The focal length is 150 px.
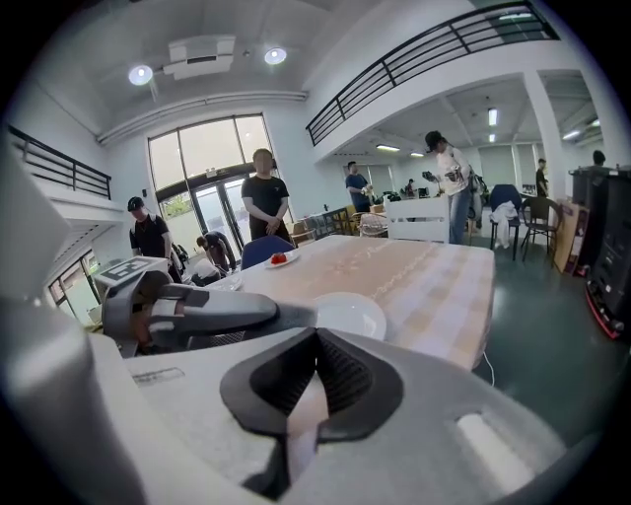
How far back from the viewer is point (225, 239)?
3169mm

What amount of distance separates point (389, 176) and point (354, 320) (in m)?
6.285

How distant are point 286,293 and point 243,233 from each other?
3.976 metres

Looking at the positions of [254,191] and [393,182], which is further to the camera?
[393,182]

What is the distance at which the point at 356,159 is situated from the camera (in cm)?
444.6

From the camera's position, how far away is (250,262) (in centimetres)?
92.6

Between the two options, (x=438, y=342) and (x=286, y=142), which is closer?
(x=438, y=342)

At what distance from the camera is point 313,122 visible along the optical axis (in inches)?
136.43

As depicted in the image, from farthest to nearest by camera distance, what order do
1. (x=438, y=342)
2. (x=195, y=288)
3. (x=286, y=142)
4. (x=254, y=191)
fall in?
(x=286, y=142) → (x=254, y=191) → (x=438, y=342) → (x=195, y=288)

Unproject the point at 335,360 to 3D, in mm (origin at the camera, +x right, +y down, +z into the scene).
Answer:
(11, 65, 78)

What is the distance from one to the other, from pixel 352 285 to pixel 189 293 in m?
0.270

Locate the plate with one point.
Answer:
(348, 317)

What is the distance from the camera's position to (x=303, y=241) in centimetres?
365.0

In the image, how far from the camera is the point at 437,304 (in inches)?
7.08

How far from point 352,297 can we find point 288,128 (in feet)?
16.160

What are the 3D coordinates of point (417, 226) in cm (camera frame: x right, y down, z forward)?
(54.7, -14.3, 71.8)

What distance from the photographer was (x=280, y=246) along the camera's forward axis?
1.043 metres

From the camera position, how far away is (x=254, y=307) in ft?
0.369
